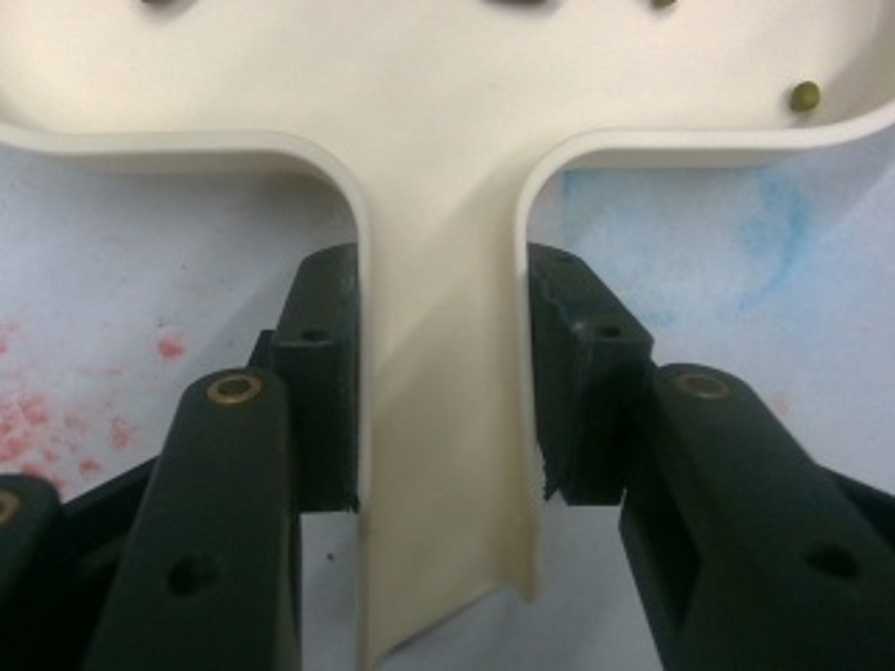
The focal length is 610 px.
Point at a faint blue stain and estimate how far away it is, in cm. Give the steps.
Position in the image: (773, 230)
Endpoints: (736, 239), (806, 239)
Span in pixels = 806 − 736 = 70 px
Real span ≈ 1.3 cm
Distance = focal length × real span ÷ span in pixels = 610 × 1.3 ÷ 70 = 11.3 cm
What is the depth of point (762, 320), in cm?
11.2
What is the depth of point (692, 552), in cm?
6.1
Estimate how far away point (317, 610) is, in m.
0.110
